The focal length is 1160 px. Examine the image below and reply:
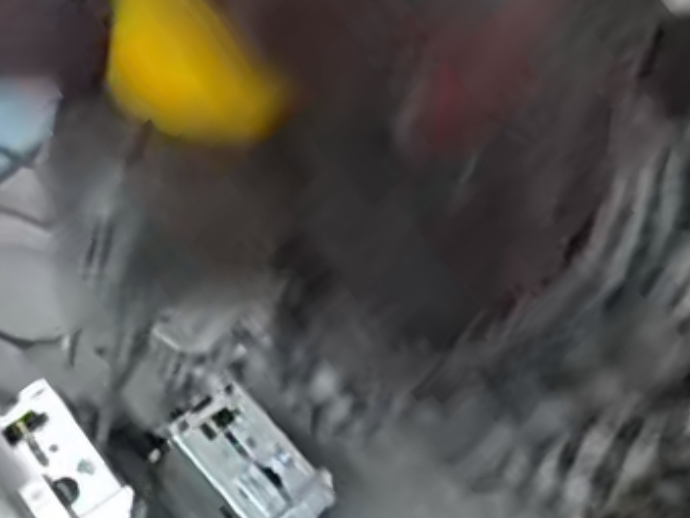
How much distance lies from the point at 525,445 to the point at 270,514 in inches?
2.97

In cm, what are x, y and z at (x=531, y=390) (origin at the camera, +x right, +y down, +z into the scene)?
(3.2, 2.3, 20.2)

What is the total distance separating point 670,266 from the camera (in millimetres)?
193

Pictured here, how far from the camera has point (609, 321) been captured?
0.194 metres

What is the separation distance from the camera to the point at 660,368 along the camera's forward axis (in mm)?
201

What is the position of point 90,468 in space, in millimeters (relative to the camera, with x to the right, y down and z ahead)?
(-56, 47, 252)

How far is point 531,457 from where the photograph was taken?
0.699 feet

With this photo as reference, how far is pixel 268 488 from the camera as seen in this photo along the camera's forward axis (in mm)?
263

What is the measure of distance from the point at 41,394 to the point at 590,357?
125mm

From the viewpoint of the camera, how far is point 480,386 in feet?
0.661

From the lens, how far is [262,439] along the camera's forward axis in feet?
0.896

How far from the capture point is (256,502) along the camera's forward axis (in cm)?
26.2

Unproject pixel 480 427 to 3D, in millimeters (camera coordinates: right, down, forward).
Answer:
(24, 30, 208)

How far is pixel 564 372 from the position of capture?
0.655 feet
